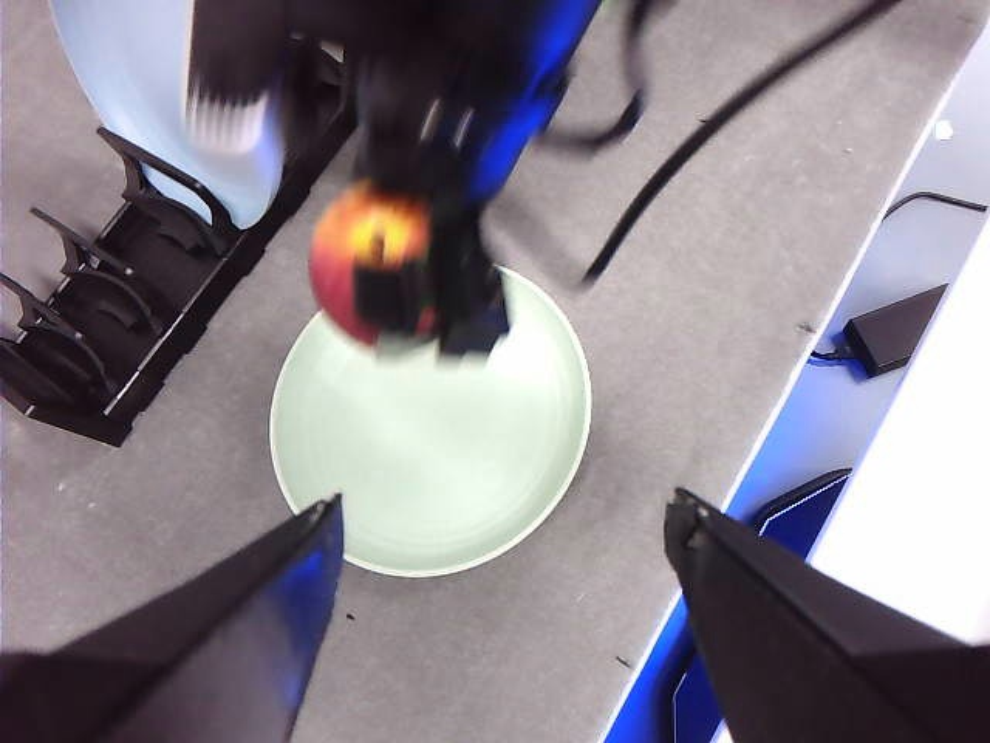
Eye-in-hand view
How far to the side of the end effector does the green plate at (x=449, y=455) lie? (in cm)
left: 3.5
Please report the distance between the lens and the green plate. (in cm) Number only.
42.8
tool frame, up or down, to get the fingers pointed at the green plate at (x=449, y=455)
down
